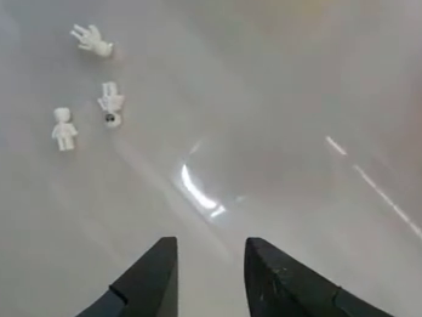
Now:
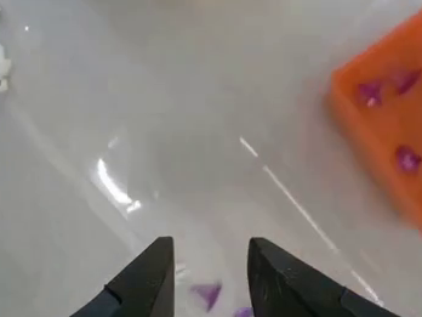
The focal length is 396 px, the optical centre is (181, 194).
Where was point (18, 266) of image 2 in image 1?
hidden
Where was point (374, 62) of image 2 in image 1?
out of view
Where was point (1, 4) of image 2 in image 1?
[113, 42]
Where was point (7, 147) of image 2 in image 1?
[122, 176]
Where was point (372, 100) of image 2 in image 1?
out of view
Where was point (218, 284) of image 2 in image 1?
hidden
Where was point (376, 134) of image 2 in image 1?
out of view
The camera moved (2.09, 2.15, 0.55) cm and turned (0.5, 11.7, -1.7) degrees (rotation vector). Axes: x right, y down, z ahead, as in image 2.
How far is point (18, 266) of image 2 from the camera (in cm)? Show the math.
Same point in image 1: hidden, so can't triangulate
Estimated depth: about 31.6 cm
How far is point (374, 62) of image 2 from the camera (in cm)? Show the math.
Same point in image 1: out of view, so can't triangulate
Estimated depth: about 29.4 cm
